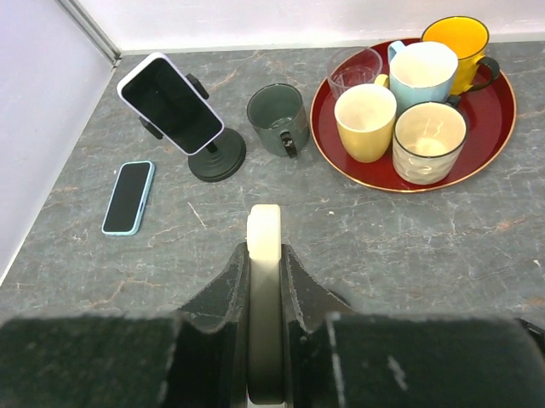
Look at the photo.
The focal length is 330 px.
**Which image half, right or left, should the arm drop a lid in so it shares a side with the phone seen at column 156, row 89?**
Left

**Cutting the print down the middle and keeping only the left piece, would you still have most of the phone?**
Yes

